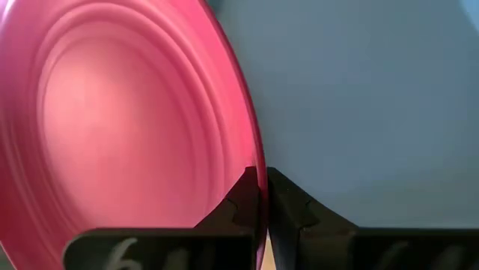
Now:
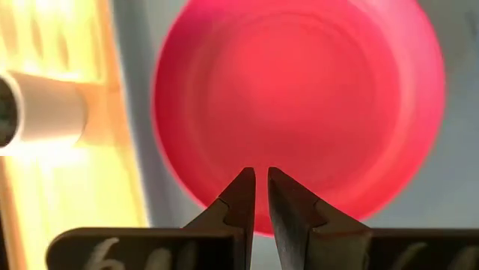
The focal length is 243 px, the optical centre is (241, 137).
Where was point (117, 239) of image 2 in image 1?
on the gripper
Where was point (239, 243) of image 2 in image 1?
on the gripper
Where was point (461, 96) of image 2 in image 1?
[465, 47]
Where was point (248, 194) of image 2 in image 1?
on the gripper
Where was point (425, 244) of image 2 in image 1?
on the gripper
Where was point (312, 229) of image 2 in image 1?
on the gripper
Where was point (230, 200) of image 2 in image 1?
on the gripper
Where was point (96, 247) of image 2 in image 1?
on the gripper
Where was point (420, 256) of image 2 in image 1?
on the gripper
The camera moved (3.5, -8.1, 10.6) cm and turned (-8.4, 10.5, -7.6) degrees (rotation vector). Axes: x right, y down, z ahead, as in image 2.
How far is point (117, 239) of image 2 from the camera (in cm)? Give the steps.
In image 1: it moves with the camera, so can't triangulate
Estimated depth ≈ 3.5 cm
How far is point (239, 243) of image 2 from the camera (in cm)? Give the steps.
In image 1: it moves with the camera, so can't triangulate
Estimated depth ≈ 3.5 cm
